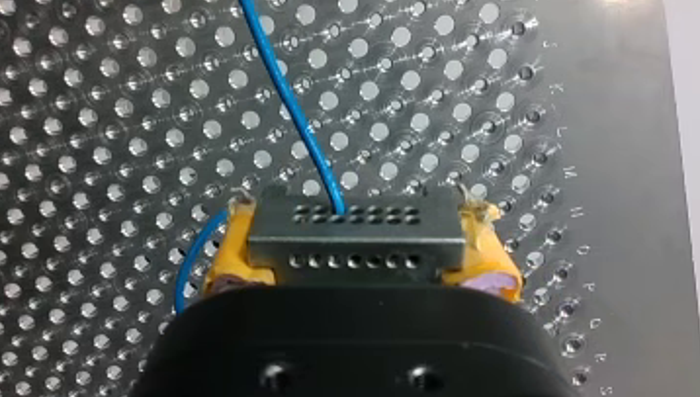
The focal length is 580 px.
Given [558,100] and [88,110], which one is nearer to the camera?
[558,100]

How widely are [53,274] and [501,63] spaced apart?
0.856 ft

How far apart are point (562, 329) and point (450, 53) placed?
0.496 feet

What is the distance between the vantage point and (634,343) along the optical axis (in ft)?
0.983

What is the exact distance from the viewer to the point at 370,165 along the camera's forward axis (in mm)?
287

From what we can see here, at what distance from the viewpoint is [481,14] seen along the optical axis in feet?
0.859

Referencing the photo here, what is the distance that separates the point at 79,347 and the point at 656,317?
31.1 centimetres

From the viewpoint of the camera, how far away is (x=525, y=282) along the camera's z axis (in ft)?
0.973

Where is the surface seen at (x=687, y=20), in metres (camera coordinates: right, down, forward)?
(0.152, -0.080, 0.263)

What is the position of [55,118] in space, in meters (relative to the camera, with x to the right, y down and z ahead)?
(-0.149, -0.041, 0.299)

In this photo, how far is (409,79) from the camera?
27.3 cm

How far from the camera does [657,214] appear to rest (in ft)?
0.916

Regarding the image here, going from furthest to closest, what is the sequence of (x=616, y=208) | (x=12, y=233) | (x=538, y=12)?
(x=12, y=233) → (x=616, y=208) → (x=538, y=12)

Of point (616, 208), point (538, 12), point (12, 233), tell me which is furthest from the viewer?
point (12, 233)

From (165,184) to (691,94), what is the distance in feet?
0.849

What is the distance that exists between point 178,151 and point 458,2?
0.503 feet

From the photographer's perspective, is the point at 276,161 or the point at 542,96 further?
the point at 276,161

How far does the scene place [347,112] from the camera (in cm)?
28.1

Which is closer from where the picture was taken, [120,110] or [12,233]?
[120,110]

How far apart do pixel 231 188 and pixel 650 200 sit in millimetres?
204

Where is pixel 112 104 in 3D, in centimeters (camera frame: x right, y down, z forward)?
(-11.8, -4.7, 29.3)

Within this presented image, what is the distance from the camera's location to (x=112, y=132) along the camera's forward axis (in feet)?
0.975

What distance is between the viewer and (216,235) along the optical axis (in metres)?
0.307
